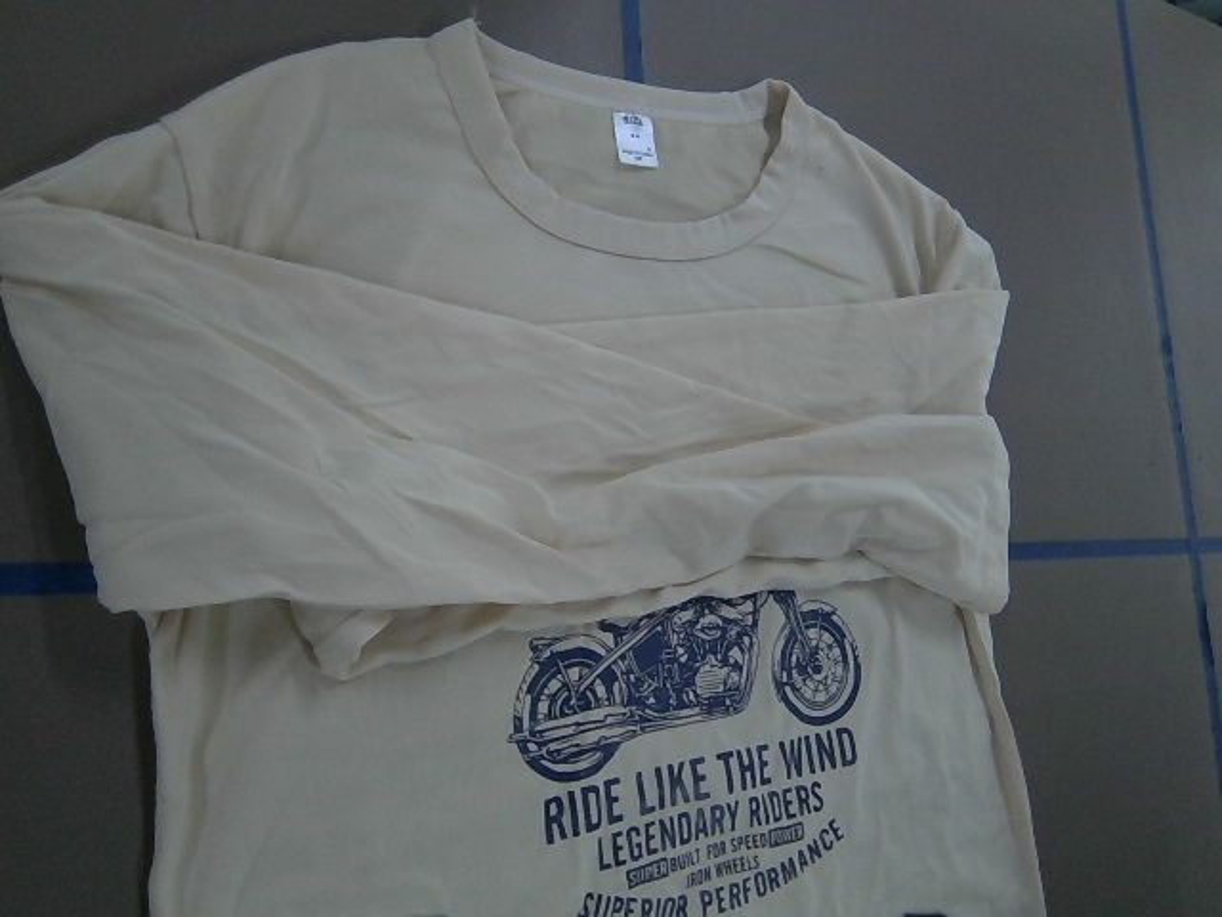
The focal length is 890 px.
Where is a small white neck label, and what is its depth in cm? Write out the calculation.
Location: (634, 128)
Edge pixels: (631, 113), (639, 166)
Apparent span = sqrt((639 - 631)^2 + (166 - 113)^2) = 54 px
Physical span ≈ 2.5 cm
Distance from the camera = focal length * physical span / apparent span = 890 * 2.5 / 54 = 41.2 cm
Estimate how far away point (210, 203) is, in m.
0.32
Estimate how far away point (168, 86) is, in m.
0.32
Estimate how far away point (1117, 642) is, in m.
0.52
